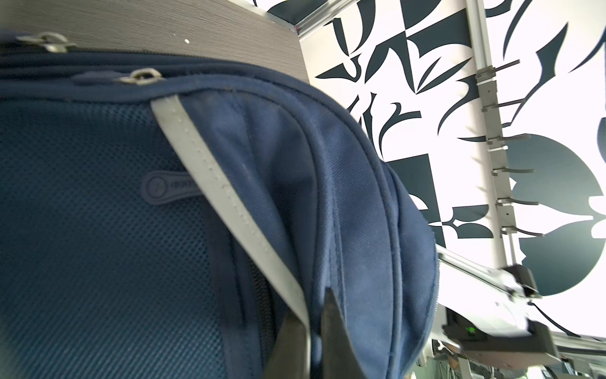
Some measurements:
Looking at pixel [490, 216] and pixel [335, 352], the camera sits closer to pixel [335, 352].
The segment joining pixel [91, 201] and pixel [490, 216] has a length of 78.3 centimetres.
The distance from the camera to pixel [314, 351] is 7.1 centimetres.
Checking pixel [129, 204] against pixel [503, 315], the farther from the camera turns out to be pixel [503, 315].
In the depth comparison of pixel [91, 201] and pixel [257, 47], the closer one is pixel [91, 201].
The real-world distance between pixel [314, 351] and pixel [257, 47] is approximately 59.6 centimetres.
